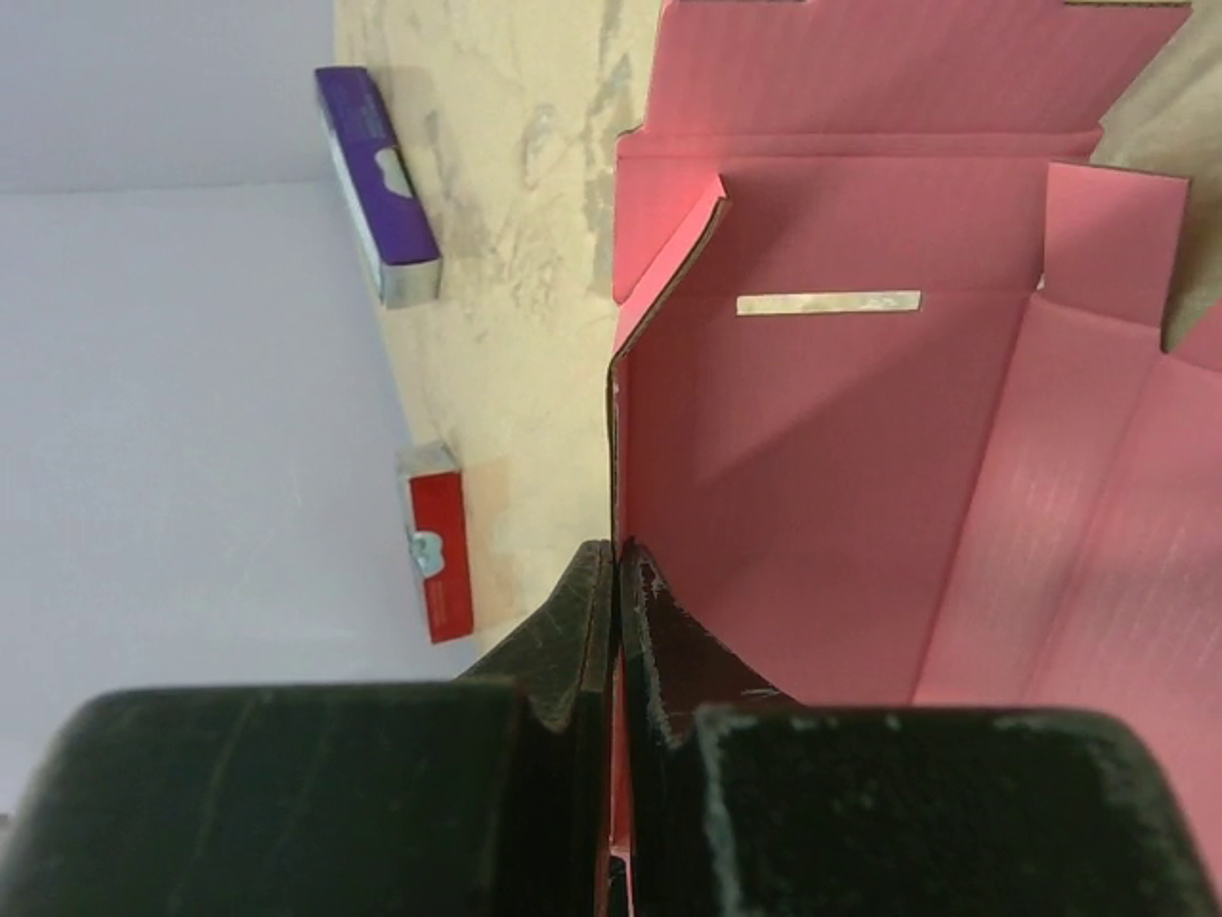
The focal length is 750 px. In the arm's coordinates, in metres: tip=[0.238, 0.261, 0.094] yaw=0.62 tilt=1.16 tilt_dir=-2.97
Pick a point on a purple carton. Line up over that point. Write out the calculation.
Purple carton: at (384, 205)
Where the gripper would land: (887, 488)
Error right in the picture ≈ -0.447 m
Error up in the picture ≈ 0.013 m
Picture right, in the arm's axes = (cos(yaw), sin(yaw)) = (cos(0.62), sin(0.62)) = (0.814, 0.581)
Picture up, in the arm's axes = (-sin(yaw), cos(yaw)) = (-0.581, 0.814)
Move = error right * picture right + error up * picture up = -0.447 * (0.814, 0.581) + 0.013 * (-0.581, 0.814) = (-0.371, -0.249) m
Target = tip + move = (0.238, 0.261) + (-0.371, -0.249) = (-0.133, 0.012) m
Distance to move = sqrt((-0.371)^2 + (-0.249)^2) = 0.447 m
Already lined up (within 0.02 m)? 0.447 >= 0.02, so no
